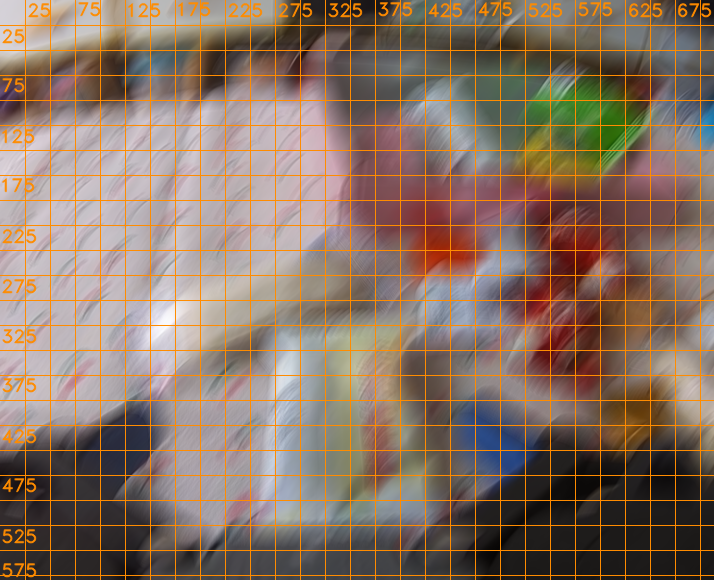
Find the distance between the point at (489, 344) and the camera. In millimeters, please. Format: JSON {"estimate_mm": 215}
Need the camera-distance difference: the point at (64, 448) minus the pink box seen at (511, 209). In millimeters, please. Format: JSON {"estimate_mm": -177}
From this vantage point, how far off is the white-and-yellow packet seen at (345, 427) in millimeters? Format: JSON {"estimate_mm": 172}
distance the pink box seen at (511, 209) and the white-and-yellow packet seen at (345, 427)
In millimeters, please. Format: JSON {"estimate_mm": 156}
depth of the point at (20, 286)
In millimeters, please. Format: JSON {"estimate_mm": 218}
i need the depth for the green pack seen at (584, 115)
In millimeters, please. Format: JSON {"estimate_mm": 315}
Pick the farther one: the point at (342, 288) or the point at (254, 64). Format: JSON {"estimate": "point at (254, 64)"}
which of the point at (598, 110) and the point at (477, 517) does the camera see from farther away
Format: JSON {"estimate": "point at (598, 110)"}
